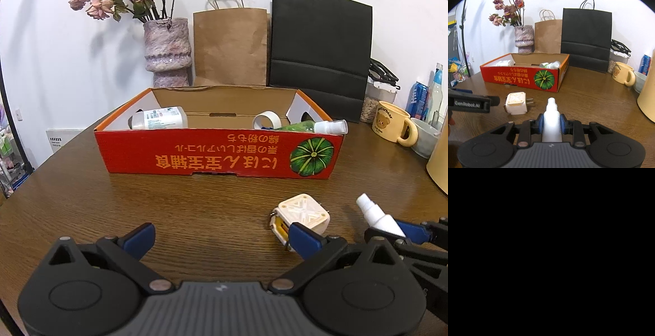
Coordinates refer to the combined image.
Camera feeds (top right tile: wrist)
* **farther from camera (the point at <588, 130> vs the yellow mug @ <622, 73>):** The yellow mug @ <622, 73>.
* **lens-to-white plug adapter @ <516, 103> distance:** 183 millimetres.
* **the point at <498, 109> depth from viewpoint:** 209 millimetres.
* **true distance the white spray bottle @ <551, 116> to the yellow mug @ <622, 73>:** 374 millimetres.
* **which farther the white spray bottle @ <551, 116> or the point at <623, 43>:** The point at <623, 43>.
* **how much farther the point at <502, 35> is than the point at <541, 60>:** 243 millimetres.
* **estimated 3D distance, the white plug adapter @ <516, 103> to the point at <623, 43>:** 618 millimetres.
